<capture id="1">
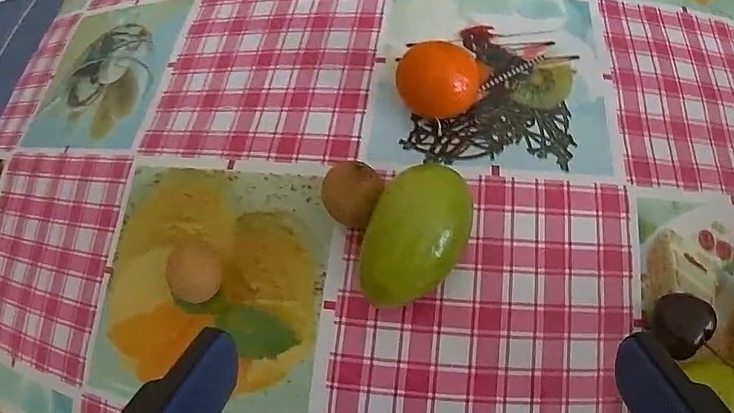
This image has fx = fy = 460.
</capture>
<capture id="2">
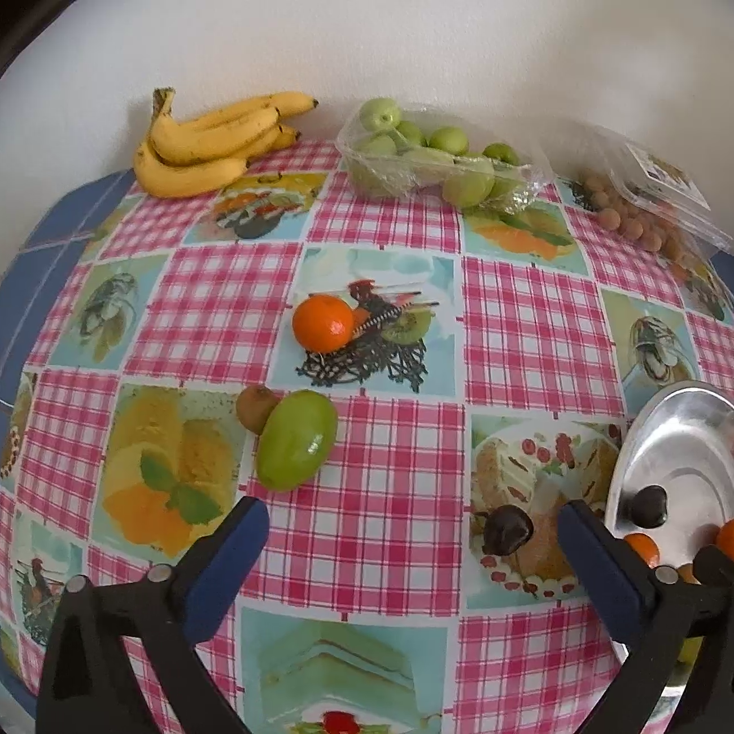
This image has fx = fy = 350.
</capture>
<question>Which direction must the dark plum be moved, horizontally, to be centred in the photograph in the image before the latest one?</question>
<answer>left</answer>
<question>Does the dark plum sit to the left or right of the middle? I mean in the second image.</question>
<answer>right</answer>
